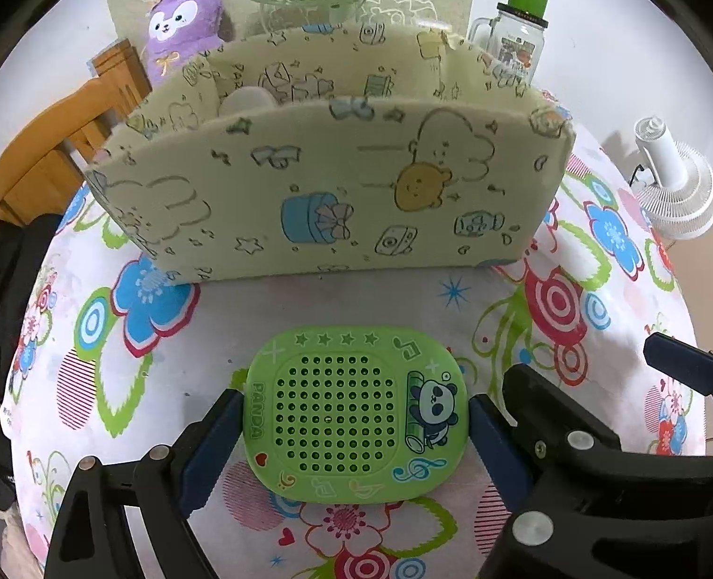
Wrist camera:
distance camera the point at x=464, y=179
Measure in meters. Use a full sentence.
The distance between the lens and the point at x=464, y=179 is 0.094 m.
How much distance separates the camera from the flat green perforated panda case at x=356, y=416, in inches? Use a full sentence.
The depth of the flat green perforated panda case at x=356, y=416 is 4.0 in.
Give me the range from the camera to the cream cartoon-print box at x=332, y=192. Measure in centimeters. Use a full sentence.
The cream cartoon-print box at x=332, y=192 has a depth from the camera of 9.8 cm.
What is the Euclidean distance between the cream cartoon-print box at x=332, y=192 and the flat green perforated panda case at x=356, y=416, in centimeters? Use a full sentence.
The vector from the cream cartoon-print box at x=332, y=192 to the flat green perforated panda case at x=356, y=416 has a length of 8.3 cm.
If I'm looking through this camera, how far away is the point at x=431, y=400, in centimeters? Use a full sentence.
The estimated depth of the point at x=431, y=400 from the camera is 10.4 cm.
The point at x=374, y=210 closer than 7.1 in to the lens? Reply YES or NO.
YES.
